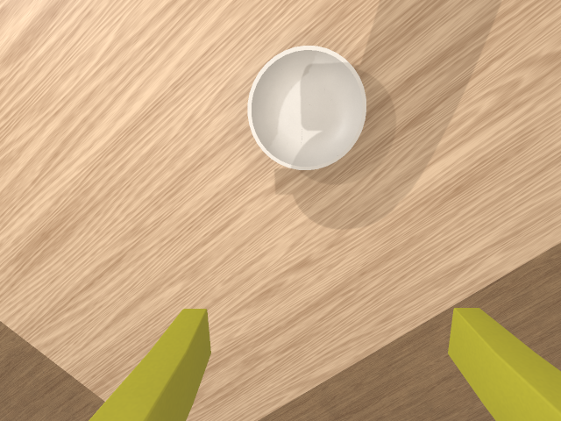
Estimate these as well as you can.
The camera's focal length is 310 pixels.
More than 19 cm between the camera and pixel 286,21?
yes

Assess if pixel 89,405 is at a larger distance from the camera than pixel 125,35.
yes

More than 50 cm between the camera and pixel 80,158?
no

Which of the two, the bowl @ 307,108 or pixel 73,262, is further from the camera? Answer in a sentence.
Pixel 73,262 is deeper.

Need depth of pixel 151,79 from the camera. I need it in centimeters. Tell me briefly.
Close to 26.1 cm.

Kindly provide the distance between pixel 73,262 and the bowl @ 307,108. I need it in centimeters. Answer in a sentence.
They're about 27.6 cm apart.

